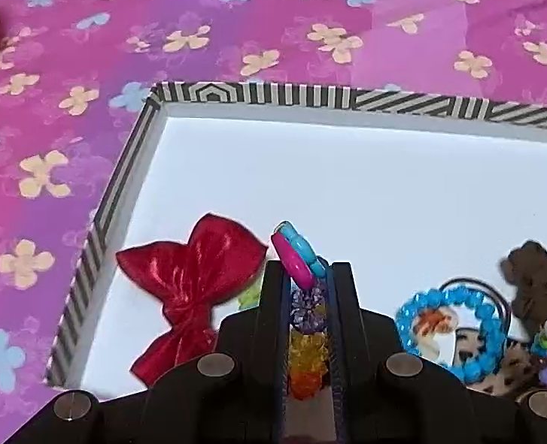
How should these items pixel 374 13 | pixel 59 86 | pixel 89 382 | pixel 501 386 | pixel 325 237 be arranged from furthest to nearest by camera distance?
pixel 374 13, pixel 59 86, pixel 325 237, pixel 89 382, pixel 501 386

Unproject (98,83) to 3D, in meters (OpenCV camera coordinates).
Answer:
(-0.162, -0.124, 0.392)

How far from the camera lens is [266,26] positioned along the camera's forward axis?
0.428 meters

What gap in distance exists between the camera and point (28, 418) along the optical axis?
0.748 ft

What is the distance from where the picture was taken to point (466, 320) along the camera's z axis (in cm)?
24.9

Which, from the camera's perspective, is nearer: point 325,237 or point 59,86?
point 325,237

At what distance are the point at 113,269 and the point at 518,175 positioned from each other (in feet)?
0.939

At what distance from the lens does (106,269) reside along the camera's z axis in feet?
0.884

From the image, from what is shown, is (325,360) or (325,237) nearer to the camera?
(325,360)

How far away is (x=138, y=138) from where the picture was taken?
305 mm

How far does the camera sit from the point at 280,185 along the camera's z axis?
1.022 feet

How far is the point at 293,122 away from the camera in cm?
34.0

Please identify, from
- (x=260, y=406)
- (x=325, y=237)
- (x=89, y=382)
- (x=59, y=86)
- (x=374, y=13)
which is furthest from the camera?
(x=374, y=13)

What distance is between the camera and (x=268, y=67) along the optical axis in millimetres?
388

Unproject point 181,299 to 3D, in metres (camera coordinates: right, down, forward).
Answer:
(-0.050, 0.042, 0.247)

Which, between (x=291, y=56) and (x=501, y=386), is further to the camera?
(x=291, y=56)

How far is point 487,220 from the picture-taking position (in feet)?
0.938

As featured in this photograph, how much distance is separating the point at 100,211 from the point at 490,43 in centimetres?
38.9

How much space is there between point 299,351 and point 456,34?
390 mm

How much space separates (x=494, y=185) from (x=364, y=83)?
139mm

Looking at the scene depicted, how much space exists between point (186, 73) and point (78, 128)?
107 millimetres

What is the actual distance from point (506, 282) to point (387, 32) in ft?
0.837

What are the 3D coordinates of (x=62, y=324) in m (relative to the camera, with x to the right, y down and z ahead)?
(-0.111, 0.056, 0.223)
